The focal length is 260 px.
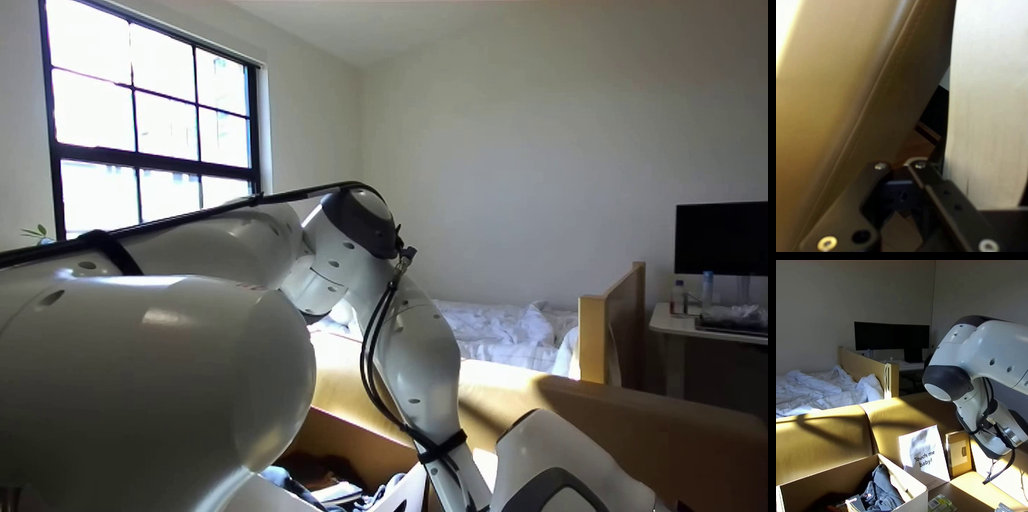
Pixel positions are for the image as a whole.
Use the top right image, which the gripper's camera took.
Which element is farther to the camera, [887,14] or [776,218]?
[776,218]

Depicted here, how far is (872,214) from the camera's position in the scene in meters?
0.110

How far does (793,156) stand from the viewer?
8.54 inches

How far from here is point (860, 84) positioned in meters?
0.182

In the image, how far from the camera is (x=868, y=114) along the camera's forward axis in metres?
0.194

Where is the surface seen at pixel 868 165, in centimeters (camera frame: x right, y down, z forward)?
(-1.5, 1.8, 12.1)

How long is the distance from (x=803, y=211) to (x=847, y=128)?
85mm

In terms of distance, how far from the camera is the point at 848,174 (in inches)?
8.65

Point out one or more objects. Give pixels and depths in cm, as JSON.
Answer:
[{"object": "chair", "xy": [837, 91], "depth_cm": 18.9}]

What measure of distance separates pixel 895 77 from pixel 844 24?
0.049 meters

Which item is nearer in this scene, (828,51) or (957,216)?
(957,216)

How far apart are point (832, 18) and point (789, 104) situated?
7.5 cm

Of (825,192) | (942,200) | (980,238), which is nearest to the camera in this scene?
(980,238)

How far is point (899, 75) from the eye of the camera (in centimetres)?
19.3

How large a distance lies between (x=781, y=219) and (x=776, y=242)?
0.085 feet

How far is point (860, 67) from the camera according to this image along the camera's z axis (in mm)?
177

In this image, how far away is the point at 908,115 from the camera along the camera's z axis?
0.237 meters

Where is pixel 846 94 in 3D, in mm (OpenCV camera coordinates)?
(-39, -22, 187)
